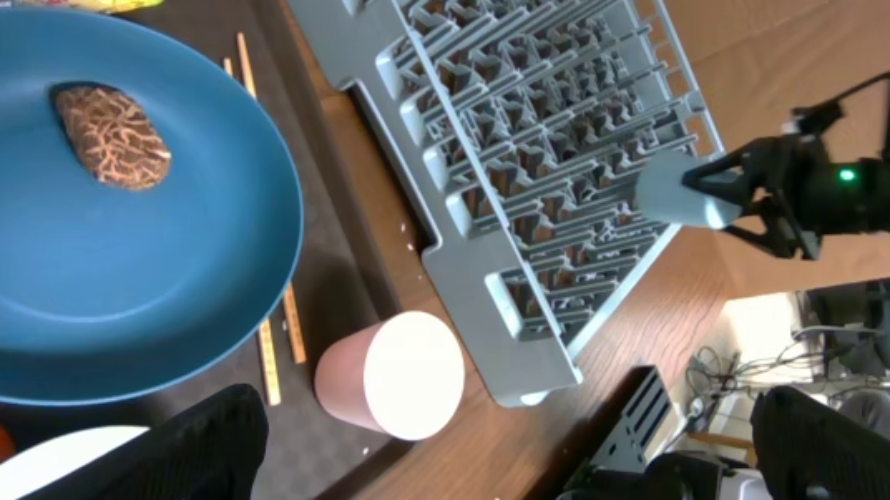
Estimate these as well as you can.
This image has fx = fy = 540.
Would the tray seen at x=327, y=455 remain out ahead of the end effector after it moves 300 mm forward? no
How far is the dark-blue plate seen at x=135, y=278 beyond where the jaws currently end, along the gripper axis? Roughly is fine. around 19 cm
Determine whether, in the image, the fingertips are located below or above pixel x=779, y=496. above
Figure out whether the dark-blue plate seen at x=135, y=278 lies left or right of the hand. left
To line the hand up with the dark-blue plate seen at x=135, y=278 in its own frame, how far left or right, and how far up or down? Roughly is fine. 22 cm to the left and 9 cm down
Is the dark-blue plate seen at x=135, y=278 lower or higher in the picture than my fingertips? higher
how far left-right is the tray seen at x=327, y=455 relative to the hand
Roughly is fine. 13 cm to the left
